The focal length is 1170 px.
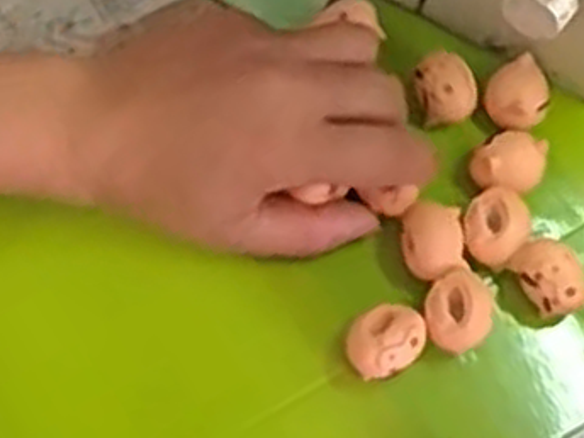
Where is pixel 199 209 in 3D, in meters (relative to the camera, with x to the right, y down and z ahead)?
(-0.034, -0.004, 0.434)

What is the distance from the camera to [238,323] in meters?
0.449

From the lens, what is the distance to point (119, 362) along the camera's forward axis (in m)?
0.443

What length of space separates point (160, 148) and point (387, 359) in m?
0.113

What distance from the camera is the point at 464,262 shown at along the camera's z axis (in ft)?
1.461

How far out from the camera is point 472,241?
454 mm

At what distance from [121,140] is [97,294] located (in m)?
0.064

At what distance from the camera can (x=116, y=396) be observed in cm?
43.9

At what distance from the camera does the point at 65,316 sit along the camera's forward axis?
1.463 feet

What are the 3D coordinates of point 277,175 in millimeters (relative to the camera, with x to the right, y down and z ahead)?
(-5, -16, 423)

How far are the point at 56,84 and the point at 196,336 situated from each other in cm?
10.9

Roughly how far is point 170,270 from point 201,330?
26 millimetres

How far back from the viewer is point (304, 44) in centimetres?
43.1

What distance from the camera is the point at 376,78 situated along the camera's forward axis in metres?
0.431

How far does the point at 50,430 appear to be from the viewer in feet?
1.422

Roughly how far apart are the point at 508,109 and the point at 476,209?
0.159 ft

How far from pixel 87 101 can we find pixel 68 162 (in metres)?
0.023

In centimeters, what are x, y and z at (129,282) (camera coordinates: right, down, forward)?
(-6.2, 2.4, 45.0)
